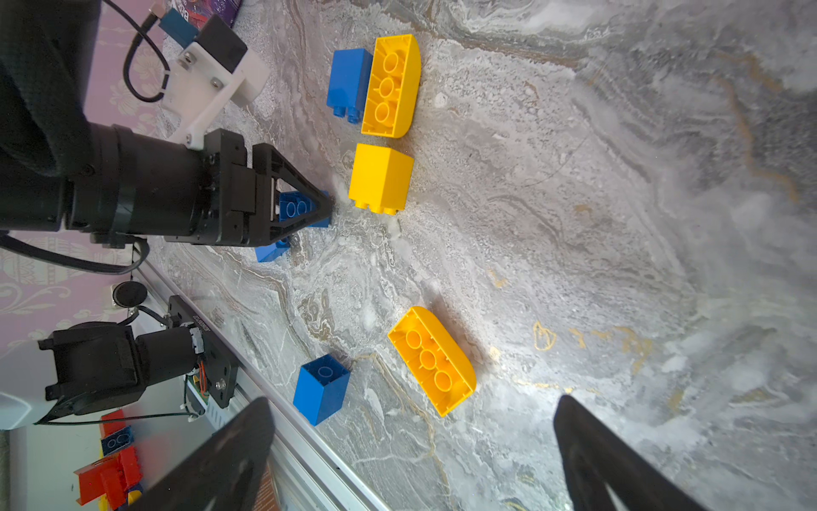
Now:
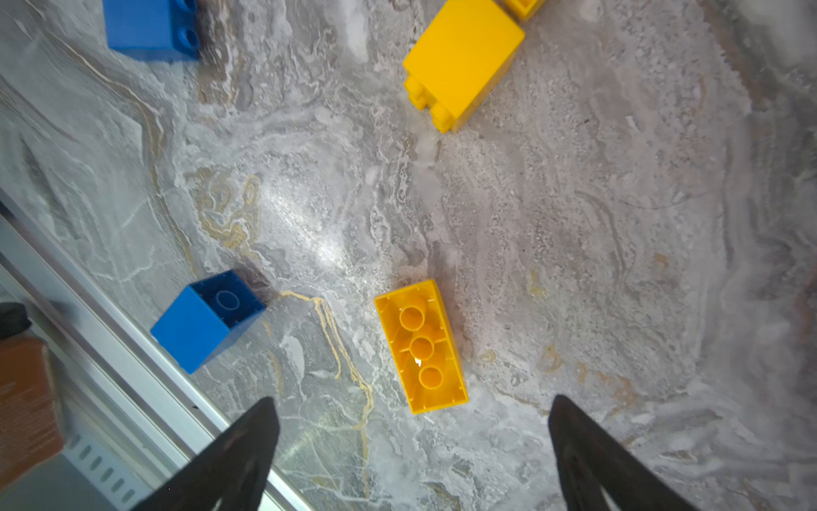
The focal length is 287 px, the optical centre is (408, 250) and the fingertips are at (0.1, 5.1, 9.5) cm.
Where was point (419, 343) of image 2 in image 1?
[426, 356]
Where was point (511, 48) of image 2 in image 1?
[388, 157]
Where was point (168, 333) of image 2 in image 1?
[300, 401]
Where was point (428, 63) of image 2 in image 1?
[358, 190]
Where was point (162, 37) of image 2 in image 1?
[273, 246]
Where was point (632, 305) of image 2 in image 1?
[583, 257]
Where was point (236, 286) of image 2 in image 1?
[330, 363]
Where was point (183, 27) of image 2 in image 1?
[279, 236]
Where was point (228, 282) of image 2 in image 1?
[325, 361]
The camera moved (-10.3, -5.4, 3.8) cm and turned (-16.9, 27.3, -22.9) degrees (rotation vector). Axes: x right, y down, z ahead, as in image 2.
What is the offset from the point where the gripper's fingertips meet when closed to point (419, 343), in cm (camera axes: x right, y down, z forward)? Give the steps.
Same point in image 1: (426, 356)
Lens distortion: small
With the camera's turn undone = (426, 356) rotated by (16.9, -27.3, 22.9) degrees = (259, 244)
Disparity in x = 259 - 419 = -160 px
Pixels from centre = 259 - 408 = -149 px
Depth = (focal length * move right - pixels from centre * move ahead) / disparity = (287 * (-10.3) - (-149) * 3.8) / (-160) = (-2956.1 - (-566.2)) / (-160) = -2389.9 / (-160) = 14.9 cm
Right of the camera ≈ 0.6 cm
Down from the camera ≈ 4.5 cm
Offset = (right, down, depth) - fingertips = (0.6, 4.5, 14.9) - (0.1, 5.1, 9.5) = (0.5, -0.6, 5.4) cm
Between the fingers? no
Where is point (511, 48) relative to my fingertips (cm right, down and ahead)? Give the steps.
Same point in image 1: (388, 157)
Lens distortion: small
With the camera's turn undone = (388, 157) rotated by (16.9, -27.3, 22.9) degrees = (295, -5)
Disparity in x = 295 - 511 = -216 px
Pixels from centre = 295 - 408 = -113 px
Depth = (focal length * move right - pixels from centre * move ahead) / disparity = (287 * (-10.3) - (-113) * 3.8) / (-216) = (-2956.1 - (-429.4)) / (-216) = -2526.7 / (-216) = 11.7 cm
Right of the camera ≈ 4.2 cm
Down from the camera ≈ -7.7 cm
Offset = (right, down, depth) - fingertips = (4.2, -7.7, 11.7) - (0.1, 5.1, 9.5) = (4.1, -12.8, 2.2) cm
Between the fingers? no
